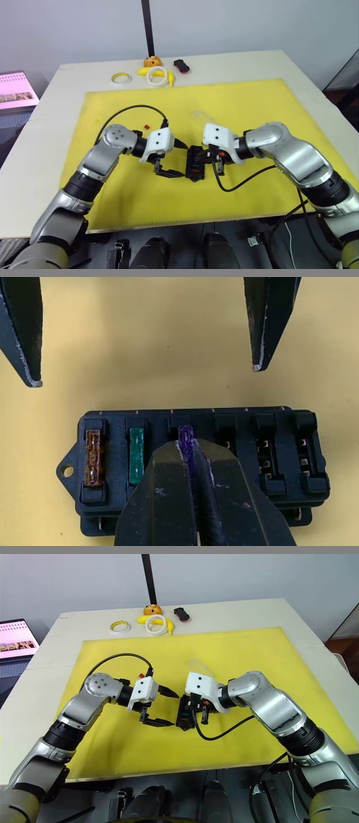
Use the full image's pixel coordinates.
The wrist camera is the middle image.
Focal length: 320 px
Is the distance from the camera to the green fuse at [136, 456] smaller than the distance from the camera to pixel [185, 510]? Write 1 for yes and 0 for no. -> 0
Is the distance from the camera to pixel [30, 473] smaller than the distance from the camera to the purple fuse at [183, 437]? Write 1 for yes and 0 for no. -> 0
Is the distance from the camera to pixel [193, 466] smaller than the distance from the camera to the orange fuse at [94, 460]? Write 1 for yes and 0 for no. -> 1
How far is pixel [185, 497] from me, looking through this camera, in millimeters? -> Around 67 millimeters
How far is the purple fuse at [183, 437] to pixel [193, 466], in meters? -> Around 0.015 meters
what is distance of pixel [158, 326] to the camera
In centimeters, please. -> Around 15.1 centimeters
